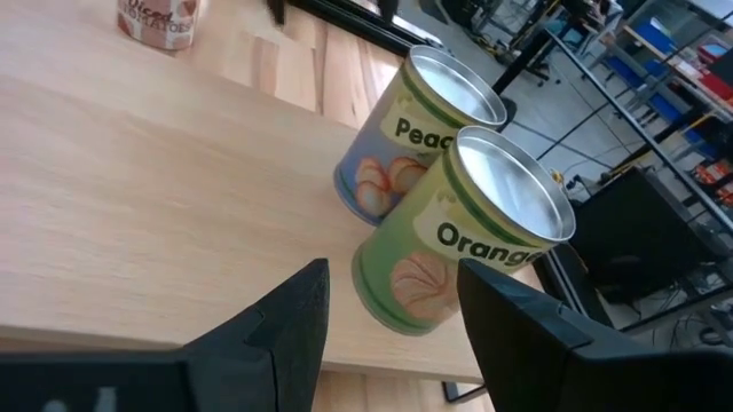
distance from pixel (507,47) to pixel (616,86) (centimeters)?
~172.1 cm.
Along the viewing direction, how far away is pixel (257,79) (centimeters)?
~36.8 cm.
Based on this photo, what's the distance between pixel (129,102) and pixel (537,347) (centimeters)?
~24.6 cm.
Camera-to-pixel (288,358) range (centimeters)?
~6.4 cm.
